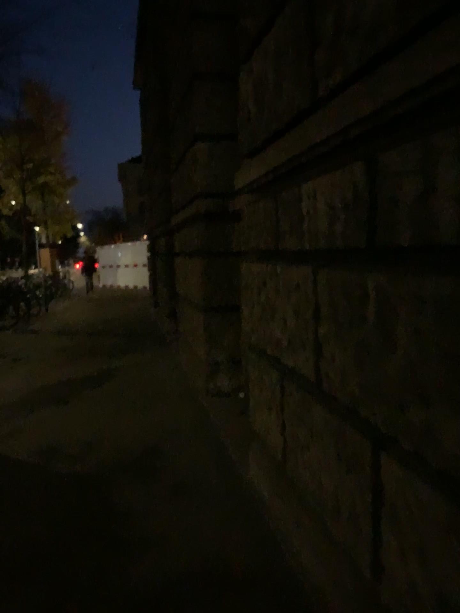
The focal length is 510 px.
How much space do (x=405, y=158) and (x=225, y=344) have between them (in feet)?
12.0

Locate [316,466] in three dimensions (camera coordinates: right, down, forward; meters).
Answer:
(0.34, 0.65, 1.99)

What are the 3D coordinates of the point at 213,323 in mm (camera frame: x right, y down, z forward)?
(-147, 220, 4801)

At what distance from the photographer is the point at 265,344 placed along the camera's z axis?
2.62 m

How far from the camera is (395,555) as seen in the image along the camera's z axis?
140 centimetres

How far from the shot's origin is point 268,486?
105 inches

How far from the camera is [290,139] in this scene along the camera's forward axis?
187 centimetres

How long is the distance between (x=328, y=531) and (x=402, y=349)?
95cm

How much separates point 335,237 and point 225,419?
2611 millimetres

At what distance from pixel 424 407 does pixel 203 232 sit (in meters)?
3.59

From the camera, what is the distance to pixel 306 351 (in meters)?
2.04

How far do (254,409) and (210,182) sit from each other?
2351 mm

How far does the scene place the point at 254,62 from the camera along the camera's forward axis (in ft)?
8.26

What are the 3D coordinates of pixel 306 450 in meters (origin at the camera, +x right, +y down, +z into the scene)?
(0.31, 0.61, 2.08)

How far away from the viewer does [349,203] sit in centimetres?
158

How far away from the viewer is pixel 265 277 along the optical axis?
2.60 meters

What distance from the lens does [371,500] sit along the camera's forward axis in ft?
5.01

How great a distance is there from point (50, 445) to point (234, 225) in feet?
7.34
